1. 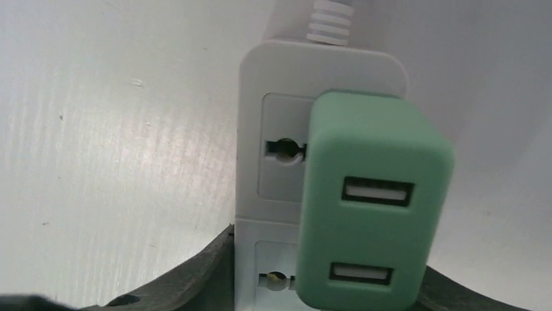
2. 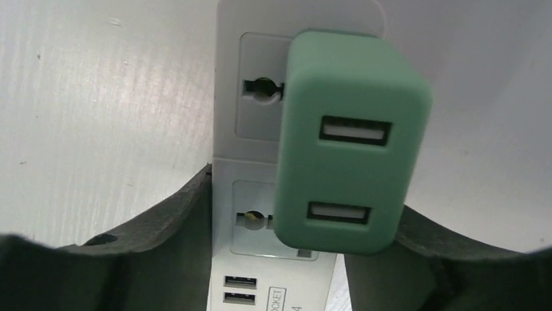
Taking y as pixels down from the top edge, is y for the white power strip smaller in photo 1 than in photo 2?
No
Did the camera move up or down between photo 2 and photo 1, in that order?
Up
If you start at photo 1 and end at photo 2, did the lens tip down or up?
Down
